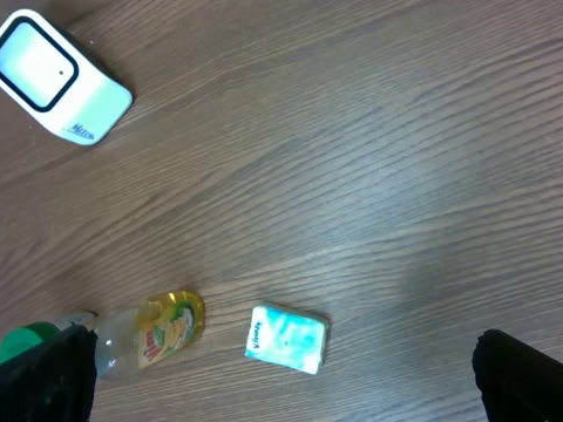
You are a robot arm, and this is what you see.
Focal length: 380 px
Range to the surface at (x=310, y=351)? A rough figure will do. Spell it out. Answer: Fourteen inches
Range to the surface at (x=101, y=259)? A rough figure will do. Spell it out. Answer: Eighteen inches
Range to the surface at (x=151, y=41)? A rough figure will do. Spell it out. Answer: Eighteen inches
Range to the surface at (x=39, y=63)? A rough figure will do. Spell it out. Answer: Sixteen inches
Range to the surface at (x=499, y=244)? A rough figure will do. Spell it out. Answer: Thirteen inches
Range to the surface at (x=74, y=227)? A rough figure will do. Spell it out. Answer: Nineteen inches
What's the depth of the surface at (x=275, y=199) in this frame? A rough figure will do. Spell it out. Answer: Sixteen inches
